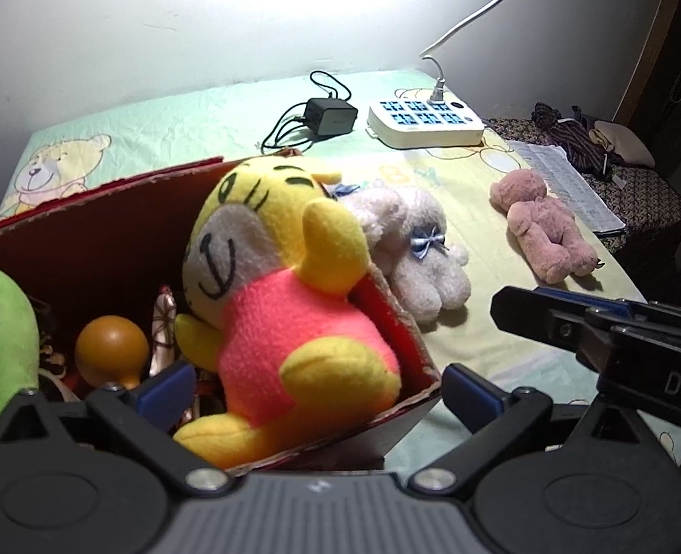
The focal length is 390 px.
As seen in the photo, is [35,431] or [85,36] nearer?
[35,431]

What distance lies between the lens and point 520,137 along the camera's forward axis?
0.872m

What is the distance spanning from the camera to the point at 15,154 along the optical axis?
1.600ft

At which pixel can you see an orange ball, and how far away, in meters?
[112,347], 0.231 meters

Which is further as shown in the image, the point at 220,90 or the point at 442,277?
the point at 220,90

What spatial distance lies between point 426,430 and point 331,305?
0.514ft

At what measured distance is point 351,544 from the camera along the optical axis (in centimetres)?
4.5

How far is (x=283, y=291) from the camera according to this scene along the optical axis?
0.185 meters

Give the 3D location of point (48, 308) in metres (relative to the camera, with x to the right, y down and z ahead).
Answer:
(-0.225, 0.026, 0.240)

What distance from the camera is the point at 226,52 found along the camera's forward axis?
55.4 centimetres

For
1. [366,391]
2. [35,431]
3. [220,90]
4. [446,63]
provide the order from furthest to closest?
[446,63] → [220,90] → [366,391] → [35,431]

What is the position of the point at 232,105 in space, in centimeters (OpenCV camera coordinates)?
(-16.7, -26.9, 55.4)

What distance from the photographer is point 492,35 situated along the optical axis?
711 millimetres

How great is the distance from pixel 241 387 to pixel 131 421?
0.107 meters

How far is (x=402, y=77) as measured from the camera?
68.4 centimetres

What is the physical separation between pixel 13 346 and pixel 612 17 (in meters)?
1.406

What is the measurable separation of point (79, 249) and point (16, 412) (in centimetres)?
20.0

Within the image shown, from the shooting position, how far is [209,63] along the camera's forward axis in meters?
0.556

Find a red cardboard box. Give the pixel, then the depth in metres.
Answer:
(389, 303), 0.190 metres
